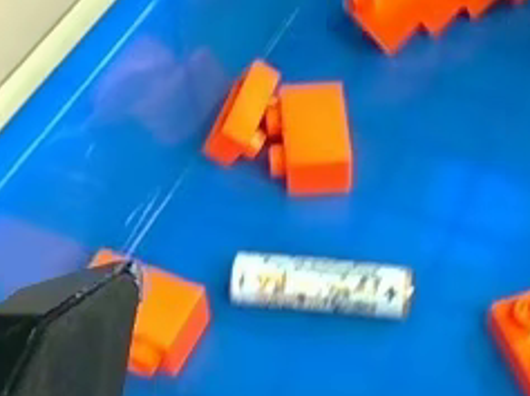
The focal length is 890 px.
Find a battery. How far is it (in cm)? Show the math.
Pixel: (276, 280)
Endpoints: (230, 277), (413, 294)
Size in pixels = √((413 - 230)² + (294 - 277)²) = 184 px
True size ≈ 4.5 cm
Depth = focal length × true size / size in pixels = 890 × 4.5 / 184 = 21.8 cm
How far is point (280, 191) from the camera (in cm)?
24.9
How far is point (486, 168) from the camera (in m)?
0.257
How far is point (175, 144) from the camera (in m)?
0.243
